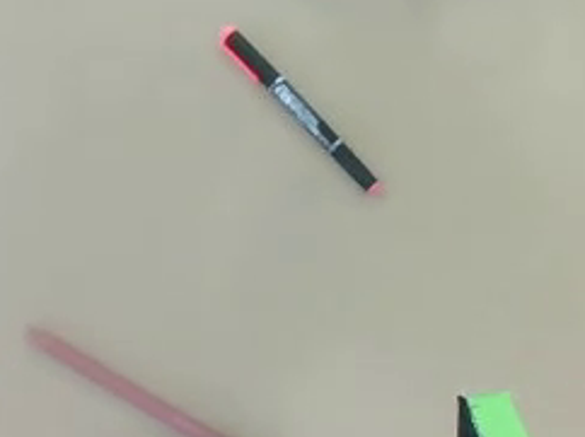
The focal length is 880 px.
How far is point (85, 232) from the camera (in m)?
0.51
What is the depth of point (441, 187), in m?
0.51
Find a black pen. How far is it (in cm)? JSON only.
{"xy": [235, 44], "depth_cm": 52.8}
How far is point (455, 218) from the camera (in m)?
0.50
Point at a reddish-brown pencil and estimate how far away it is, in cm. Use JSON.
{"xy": [42, 339], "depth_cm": 48.9}
